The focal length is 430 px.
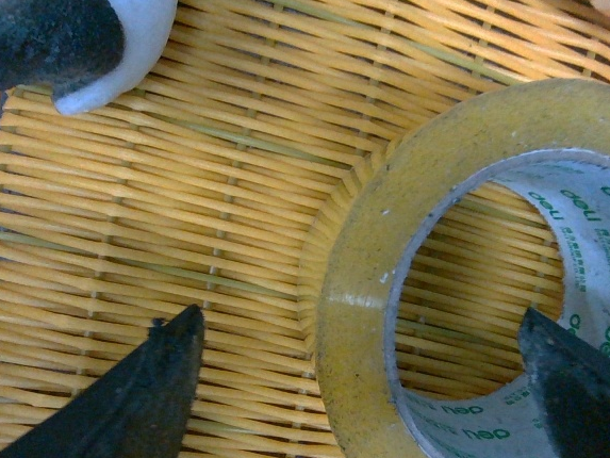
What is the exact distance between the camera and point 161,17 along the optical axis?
0.348 ft

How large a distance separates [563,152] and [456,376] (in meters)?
0.09

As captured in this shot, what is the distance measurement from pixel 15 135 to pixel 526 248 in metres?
0.16

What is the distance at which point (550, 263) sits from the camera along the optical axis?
0.482 feet

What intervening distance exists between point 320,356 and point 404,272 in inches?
0.96

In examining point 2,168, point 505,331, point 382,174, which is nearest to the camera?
point 382,174

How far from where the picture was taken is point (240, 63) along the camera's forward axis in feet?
0.43

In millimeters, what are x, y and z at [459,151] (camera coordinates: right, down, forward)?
(32, -16, 88)

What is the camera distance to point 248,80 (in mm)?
132

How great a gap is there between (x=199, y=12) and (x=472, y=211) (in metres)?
0.11

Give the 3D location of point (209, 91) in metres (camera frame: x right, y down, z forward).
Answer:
(-0.029, -0.042, 0.130)

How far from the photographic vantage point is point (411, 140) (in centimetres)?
8.7

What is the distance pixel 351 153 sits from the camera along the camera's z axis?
13.7 centimetres

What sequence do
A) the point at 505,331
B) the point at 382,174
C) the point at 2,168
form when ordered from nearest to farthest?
the point at 382,174 < the point at 2,168 < the point at 505,331

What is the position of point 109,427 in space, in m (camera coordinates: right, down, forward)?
(-0.029, 0.030, 0.063)

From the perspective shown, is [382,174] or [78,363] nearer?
[382,174]

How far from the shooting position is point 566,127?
91 mm

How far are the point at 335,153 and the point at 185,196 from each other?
0.05m

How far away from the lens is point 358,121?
136 millimetres

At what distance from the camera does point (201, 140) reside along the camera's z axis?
131 millimetres

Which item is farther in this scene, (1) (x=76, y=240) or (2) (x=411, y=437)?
(1) (x=76, y=240)

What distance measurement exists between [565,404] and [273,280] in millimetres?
84

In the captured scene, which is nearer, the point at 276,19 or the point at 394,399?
the point at 394,399
